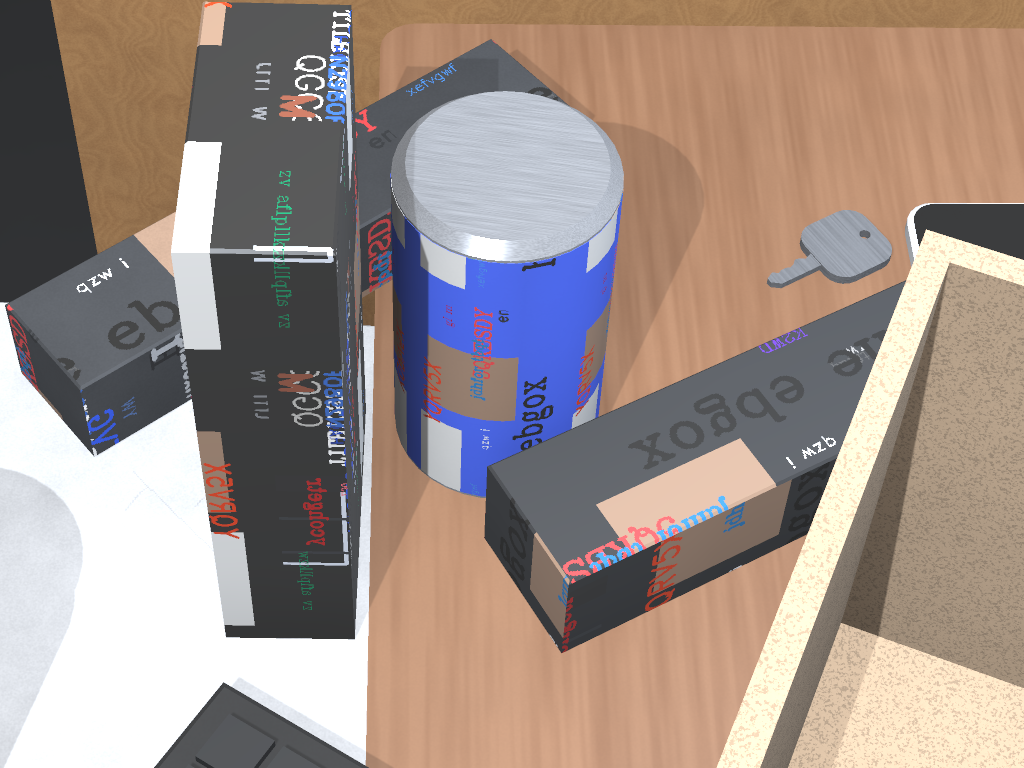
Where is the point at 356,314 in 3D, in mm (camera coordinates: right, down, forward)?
(-45, -20, 606)

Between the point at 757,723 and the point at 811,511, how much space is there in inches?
9.00

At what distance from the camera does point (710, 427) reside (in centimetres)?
63.6

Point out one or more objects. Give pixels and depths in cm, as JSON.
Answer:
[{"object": "can", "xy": [499, 279], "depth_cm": 57.8}]

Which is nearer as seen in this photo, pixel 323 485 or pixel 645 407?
pixel 323 485

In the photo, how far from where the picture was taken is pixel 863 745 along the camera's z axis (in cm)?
61.3

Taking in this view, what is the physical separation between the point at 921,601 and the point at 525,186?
16.9 centimetres

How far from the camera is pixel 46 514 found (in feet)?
2.156

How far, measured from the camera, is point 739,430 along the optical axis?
0.636 metres

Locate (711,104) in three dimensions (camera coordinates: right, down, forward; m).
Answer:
(0.074, -0.104, 0.779)

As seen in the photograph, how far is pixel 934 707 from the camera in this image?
62.2 cm

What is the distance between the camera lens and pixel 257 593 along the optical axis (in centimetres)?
61.2

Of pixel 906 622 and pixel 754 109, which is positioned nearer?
pixel 906 622

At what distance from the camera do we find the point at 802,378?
0.649 metres

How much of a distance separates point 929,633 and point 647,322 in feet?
0.499

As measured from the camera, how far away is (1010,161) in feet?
2.514

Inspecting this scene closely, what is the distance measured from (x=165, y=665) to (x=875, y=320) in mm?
246

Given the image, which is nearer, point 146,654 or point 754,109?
point 146,654
